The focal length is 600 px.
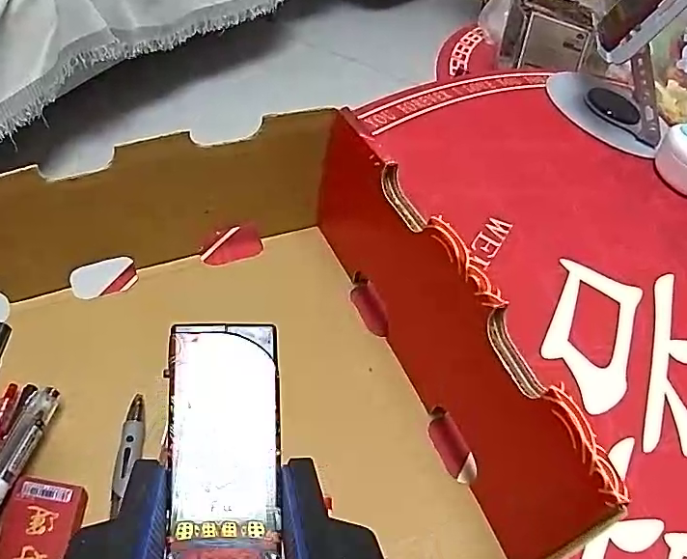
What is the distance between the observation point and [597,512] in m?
0.192

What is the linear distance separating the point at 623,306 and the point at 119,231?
32.5 centimetres

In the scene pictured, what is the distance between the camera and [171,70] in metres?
1.304

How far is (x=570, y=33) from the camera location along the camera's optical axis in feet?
2.036

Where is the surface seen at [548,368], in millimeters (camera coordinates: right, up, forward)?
(121, -49, 332)

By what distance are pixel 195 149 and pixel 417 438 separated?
0.601 ft

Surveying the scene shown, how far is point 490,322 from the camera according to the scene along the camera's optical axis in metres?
0.241

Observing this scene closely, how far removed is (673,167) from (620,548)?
0.358 metres

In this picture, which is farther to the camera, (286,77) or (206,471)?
(286,77)

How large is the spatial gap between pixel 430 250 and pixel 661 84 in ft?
1.644

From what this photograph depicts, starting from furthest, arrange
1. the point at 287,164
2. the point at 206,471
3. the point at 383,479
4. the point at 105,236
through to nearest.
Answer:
the point at 287,164 > the point at 105,236 > the point at 383,479 > the point at 206,471

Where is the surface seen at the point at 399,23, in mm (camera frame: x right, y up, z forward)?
(193, 758, 1662)

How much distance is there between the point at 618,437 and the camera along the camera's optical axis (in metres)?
0.307

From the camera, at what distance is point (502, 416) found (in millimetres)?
247

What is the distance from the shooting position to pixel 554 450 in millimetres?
216

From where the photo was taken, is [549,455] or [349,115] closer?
[549,455]

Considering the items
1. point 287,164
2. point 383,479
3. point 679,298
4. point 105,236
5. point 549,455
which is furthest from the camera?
point 679,298

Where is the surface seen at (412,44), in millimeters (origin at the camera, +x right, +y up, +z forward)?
(214, 654, 1581)

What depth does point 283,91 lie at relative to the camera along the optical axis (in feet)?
4.296

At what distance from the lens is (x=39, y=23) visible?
776 mm

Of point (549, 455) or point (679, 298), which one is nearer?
point (549, 455)

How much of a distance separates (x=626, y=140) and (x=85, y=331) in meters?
0.505

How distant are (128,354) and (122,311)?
0.030 meters
